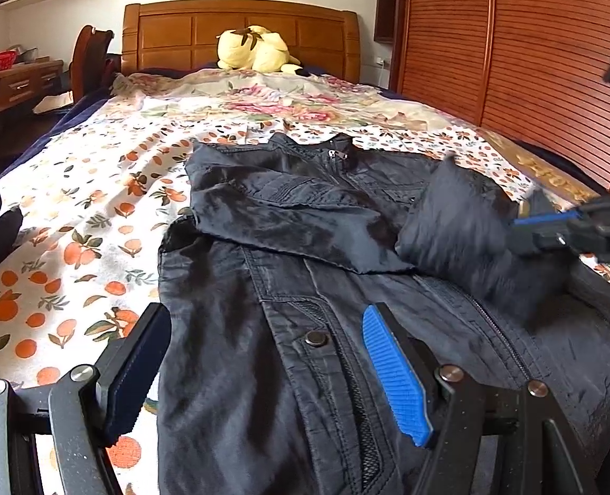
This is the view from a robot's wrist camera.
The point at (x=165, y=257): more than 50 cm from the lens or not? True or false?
false
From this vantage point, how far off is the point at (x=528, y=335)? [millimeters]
210 mm
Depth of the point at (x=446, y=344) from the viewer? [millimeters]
199 mm
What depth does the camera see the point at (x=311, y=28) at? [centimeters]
162.8 cm
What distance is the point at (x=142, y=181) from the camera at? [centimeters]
41.0 cm
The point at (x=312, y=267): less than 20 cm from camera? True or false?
false
